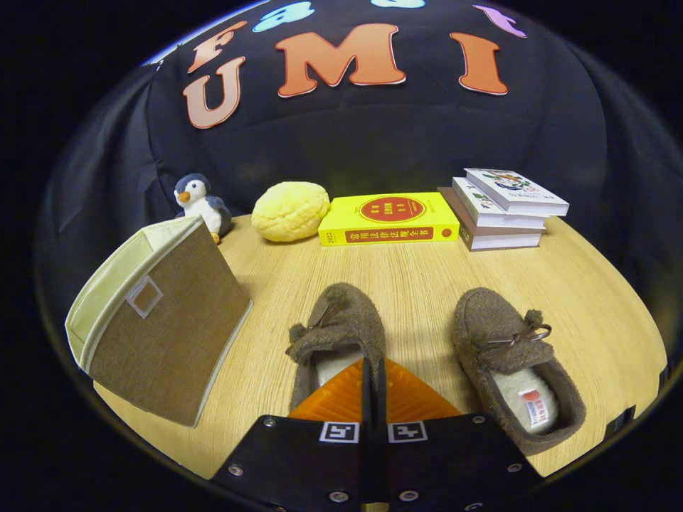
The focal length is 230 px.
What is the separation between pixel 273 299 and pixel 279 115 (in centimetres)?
58.2

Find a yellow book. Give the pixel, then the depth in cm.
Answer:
(388, 218), 41.7 cm

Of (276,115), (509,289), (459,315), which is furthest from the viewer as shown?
(276,115)

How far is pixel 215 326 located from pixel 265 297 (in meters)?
0.108

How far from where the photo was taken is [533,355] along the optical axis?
11.0 centimetres

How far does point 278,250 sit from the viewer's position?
1.484ft

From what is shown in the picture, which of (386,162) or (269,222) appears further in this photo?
(386,162)

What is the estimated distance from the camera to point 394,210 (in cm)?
44.4

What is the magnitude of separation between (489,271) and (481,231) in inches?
3.30

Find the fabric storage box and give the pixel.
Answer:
[159,327]

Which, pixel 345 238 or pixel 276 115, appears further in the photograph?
pixel 276 115

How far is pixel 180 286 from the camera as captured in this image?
0.201 meters

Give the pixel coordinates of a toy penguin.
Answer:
[200, 201]

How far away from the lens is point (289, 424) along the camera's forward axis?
6.3 centimetres

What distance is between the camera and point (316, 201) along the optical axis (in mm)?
431

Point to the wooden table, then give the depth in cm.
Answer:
(411, 284), 31.6 cm

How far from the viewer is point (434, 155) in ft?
1.809

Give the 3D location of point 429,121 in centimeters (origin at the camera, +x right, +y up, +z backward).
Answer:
(21.6, 41.6, -49.2)

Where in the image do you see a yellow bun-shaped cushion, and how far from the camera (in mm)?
(290,210), 413 mm

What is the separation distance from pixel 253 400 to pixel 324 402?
16.5cm

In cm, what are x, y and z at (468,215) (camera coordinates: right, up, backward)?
(23.5, 9.2, -38.6)

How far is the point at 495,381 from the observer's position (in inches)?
4.79
